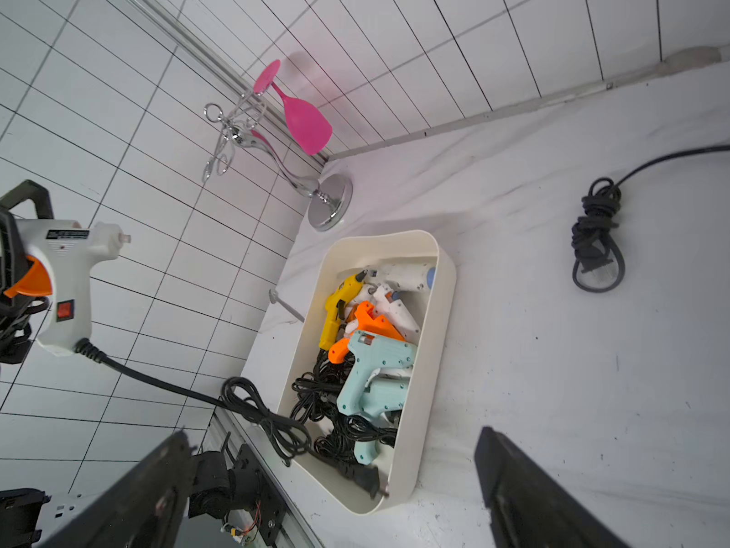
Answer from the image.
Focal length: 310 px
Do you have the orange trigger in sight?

yes

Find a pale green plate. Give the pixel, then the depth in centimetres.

I'd need a view that shows the pale green plate, and this one doesn't.

